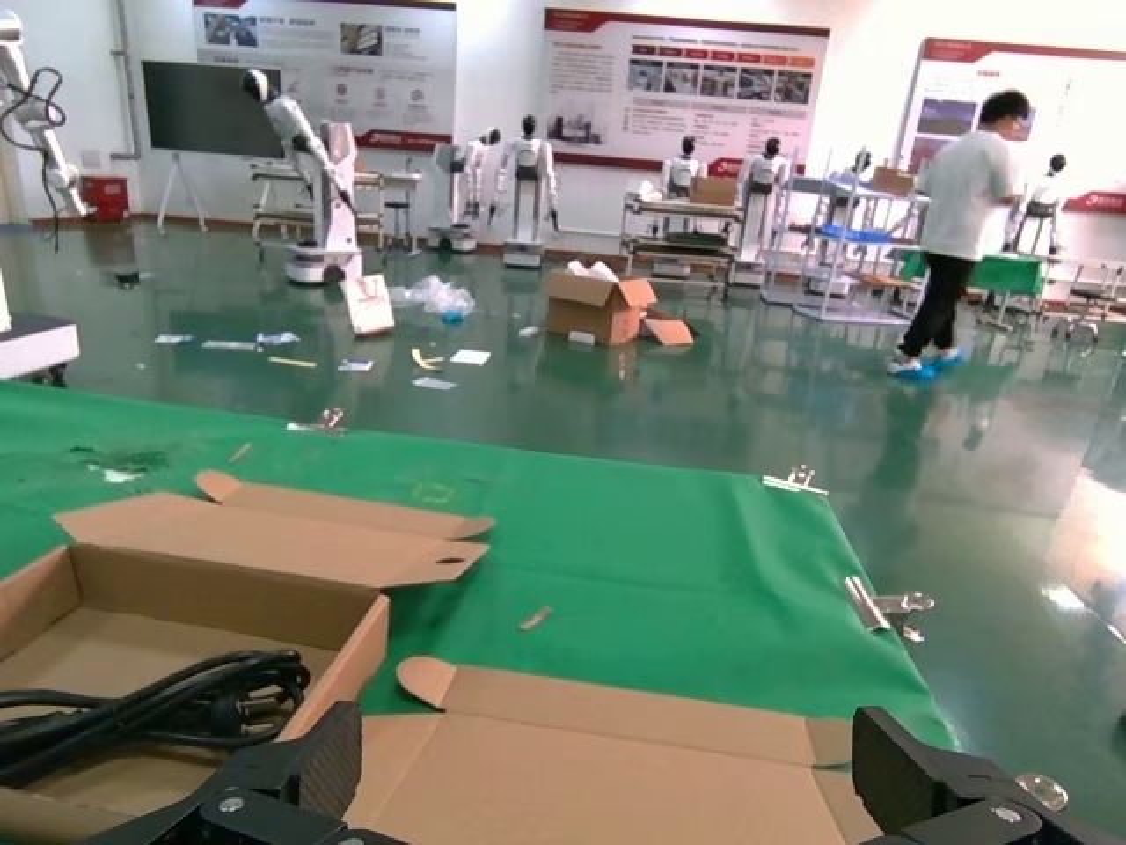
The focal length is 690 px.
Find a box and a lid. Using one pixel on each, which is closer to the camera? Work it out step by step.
Box: pixel (584, 303), depth ≈ 445.2 cm
Lid: pixel (220, 488), depth ≈ 69.3 cm
Comparison: 69.3 < 445.2
Answer: lid
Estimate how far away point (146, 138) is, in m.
6.806
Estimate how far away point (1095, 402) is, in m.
4.358
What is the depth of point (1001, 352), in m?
5.419
